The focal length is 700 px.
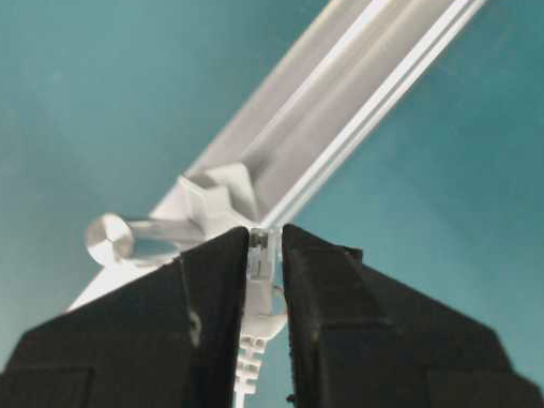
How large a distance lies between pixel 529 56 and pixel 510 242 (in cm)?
6.4

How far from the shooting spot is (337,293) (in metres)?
0.097

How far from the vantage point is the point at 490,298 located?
0.231 m

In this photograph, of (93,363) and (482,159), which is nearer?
(93,363)

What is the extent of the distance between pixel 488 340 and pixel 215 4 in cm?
20.5

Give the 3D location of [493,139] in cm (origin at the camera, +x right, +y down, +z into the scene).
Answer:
(7.5, -2.2, 23.6)

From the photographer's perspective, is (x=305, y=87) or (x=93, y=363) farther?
(x=305, y=87)

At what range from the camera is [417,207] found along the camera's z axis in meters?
0.240

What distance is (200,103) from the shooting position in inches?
10.15

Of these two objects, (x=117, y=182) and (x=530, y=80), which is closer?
(x=530, y=80)

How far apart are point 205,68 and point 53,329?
0.188 meters

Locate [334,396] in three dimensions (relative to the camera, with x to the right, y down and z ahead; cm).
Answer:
(0.7, 2.0, 7.2)

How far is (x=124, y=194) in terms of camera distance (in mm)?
260

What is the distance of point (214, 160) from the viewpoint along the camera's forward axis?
23.5 cm

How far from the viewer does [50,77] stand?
274 mm

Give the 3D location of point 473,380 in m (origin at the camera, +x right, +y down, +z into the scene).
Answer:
(0.022, 0.019, 0.074)

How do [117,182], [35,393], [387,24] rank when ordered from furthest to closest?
[117,182] > [387,24] > [35,393]

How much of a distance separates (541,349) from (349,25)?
0.404ft

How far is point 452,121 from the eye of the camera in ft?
0.789

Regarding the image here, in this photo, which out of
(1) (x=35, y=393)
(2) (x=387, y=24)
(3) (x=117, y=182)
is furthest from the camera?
(3) (x=117, y=182)

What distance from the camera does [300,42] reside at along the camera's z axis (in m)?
0.232

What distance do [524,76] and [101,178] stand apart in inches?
6.13
